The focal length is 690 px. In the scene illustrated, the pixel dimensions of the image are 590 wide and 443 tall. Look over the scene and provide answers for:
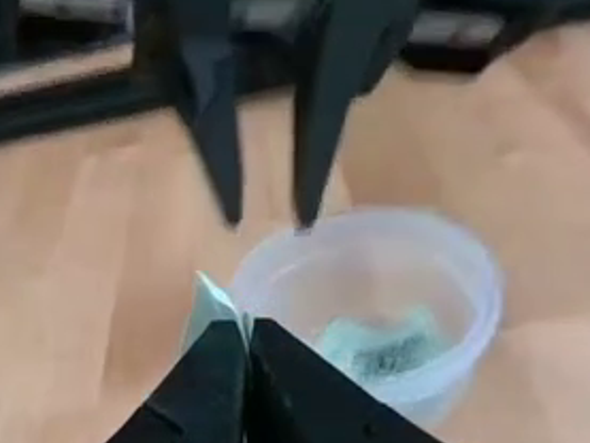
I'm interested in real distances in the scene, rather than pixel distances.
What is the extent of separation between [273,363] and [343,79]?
0.153m

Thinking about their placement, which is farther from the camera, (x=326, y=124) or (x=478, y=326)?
(x=478, y=326)

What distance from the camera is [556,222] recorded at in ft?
1.238

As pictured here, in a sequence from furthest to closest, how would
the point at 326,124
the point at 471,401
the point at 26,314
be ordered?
the point at 26,314, the point at 471,401, the point at 326,124

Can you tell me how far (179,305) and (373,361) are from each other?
11.2cm

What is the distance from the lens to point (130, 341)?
13.55 inches

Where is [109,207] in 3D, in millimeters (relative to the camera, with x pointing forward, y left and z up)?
(455, 126, 10)

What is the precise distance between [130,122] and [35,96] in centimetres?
11.4

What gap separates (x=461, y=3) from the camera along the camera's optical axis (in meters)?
0.252

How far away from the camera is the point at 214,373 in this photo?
0.084 m

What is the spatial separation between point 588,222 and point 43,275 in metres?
0.301

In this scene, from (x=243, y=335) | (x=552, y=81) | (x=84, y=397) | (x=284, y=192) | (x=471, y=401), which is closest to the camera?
(x=243, y=335)

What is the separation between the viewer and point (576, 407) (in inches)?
11.17

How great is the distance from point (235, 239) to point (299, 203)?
0.593 ft

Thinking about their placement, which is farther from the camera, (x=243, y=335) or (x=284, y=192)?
(x=284, y=192)

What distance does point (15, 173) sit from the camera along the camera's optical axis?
515 millimetres

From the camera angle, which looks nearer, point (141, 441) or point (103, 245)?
point (141, 441)

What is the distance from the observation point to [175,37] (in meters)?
0.215

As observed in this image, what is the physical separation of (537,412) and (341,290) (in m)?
0.094

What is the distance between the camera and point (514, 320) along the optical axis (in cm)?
32.5

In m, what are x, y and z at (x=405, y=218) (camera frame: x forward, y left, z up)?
(0.305, -0.045, 0.001)

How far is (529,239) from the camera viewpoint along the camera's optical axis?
36.9 centimetres

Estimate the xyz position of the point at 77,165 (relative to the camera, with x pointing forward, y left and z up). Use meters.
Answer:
(0.512, 0.168, 0.044)
